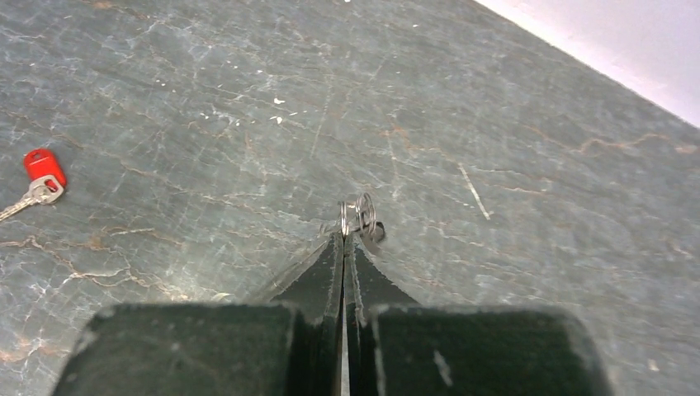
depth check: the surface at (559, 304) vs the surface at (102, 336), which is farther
the surface at (559, 304)
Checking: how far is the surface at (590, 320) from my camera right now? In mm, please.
341 mm
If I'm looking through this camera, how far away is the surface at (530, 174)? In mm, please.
406 mm
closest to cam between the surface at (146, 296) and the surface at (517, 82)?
the surface at (146, 296)
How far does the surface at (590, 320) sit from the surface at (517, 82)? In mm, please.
301 mm
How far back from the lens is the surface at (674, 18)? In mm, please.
458 mm
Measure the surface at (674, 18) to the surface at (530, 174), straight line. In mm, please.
300 mm
